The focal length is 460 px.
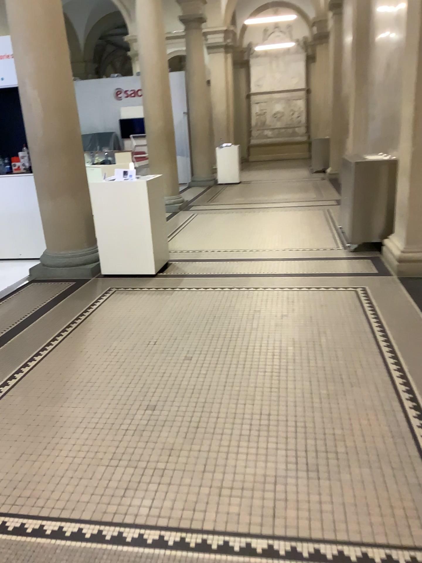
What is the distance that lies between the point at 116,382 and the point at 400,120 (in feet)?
11.5

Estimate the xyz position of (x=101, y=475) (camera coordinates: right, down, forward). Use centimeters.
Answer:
(-48, 88, 206)

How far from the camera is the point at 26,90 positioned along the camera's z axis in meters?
4.54

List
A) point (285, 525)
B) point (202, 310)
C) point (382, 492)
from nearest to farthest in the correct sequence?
point (285, 525) → point (382, 492) → point (202, 310)

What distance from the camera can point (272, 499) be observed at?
73.2 inches

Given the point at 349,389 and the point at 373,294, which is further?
the point at 373,294

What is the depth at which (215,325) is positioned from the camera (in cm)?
360

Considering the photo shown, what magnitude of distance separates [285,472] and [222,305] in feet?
6.87

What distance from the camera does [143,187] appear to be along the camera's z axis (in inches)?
185

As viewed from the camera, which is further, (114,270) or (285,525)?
(114,270)

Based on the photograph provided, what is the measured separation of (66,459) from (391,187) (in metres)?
4.00

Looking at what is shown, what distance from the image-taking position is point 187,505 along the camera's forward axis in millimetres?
1853

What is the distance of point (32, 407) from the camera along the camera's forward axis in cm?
262

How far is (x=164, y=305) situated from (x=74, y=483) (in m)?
2.17

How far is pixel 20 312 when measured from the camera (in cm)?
413

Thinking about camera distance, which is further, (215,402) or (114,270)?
(114,270)

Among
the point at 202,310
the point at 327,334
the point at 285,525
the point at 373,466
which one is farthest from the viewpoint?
the point at 202,310

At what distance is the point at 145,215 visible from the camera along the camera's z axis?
4.76m

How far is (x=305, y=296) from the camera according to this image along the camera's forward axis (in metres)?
4.09

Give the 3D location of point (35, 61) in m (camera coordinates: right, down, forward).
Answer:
(-1.68, -2.06, 4.48)

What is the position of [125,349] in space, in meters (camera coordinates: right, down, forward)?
(-0.60, 0.52, 3.28)

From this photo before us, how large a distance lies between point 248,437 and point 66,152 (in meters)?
3.70

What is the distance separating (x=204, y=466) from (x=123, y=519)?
0.42m
